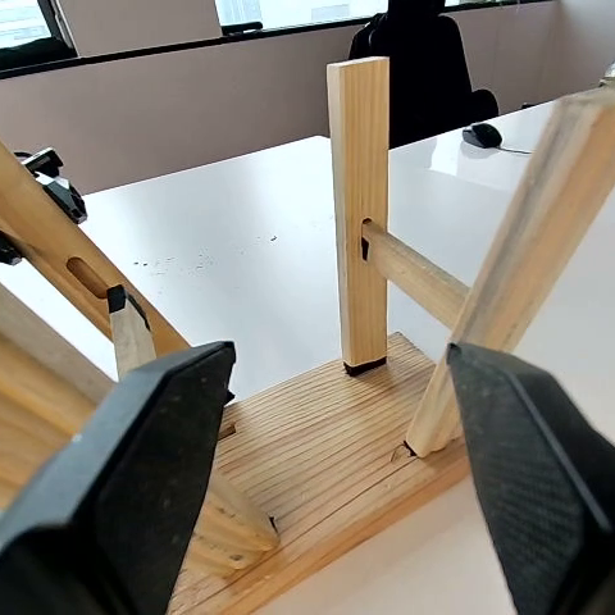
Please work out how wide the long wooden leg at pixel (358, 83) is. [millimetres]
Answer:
32 mm
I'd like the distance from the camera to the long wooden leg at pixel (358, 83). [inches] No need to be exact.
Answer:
8 in
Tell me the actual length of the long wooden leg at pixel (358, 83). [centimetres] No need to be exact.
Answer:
20 cm
